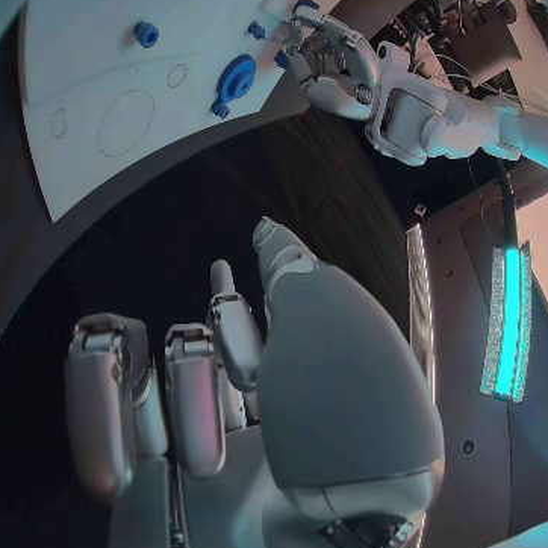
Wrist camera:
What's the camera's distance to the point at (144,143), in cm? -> 19.7 cm
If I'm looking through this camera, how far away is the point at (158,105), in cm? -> 17.2 cm
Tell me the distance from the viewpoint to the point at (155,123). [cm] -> 18.9 cm
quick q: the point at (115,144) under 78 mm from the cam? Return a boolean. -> false
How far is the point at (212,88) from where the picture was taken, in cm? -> 22.4 cm
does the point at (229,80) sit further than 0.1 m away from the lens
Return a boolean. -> true
